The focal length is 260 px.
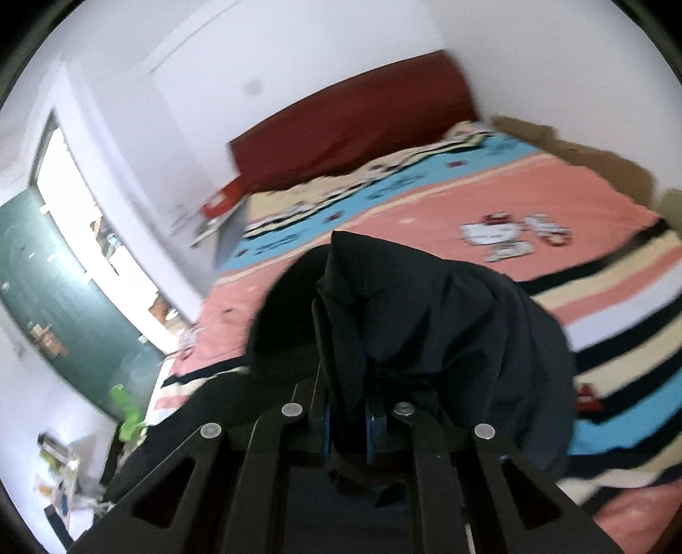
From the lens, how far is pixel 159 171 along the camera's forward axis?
1.158 m

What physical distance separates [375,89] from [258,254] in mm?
1085

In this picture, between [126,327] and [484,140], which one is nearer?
[484,140]

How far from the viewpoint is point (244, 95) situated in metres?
1.237

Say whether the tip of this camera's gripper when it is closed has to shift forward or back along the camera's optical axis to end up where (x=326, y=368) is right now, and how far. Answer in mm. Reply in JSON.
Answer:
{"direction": "back", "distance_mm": 38}

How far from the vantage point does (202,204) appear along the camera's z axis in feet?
4.843

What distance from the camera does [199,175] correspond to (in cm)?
148.7

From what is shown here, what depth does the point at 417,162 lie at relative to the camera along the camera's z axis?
105.7 cm

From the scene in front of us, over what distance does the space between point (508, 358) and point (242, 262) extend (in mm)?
1170

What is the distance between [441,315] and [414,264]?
0.025 metres

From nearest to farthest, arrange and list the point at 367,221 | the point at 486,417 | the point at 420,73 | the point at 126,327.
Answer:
the point at 486,417
the point at 367,221
the point at 420,73
the point at 126,327

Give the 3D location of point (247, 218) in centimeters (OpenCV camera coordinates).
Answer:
(-65.7, -47.8, 160.6)

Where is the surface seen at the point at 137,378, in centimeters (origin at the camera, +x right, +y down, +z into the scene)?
(-165.4, 69.0, 150.4)

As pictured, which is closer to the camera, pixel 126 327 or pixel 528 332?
pixel 528 332

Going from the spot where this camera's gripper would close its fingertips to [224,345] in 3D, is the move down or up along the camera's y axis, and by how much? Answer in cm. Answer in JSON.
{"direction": "down", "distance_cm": 11.3}

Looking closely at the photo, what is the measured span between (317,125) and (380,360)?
4.963 feet

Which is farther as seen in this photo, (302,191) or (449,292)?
(302,191)

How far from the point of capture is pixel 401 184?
0.975 m

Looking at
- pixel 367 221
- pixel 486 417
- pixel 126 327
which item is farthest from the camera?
pixel 126 327

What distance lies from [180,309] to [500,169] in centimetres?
180.8

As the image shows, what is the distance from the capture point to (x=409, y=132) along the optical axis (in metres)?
1.230

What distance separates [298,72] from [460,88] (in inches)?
37.41

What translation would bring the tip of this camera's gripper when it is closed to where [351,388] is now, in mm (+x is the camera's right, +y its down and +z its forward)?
(0, -2, -39)

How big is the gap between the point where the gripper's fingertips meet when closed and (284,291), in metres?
0.404

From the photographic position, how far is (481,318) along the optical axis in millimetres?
113

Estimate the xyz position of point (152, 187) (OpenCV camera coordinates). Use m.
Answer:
(-1.100, -0.588, 1.101)

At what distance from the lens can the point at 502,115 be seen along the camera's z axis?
906mm
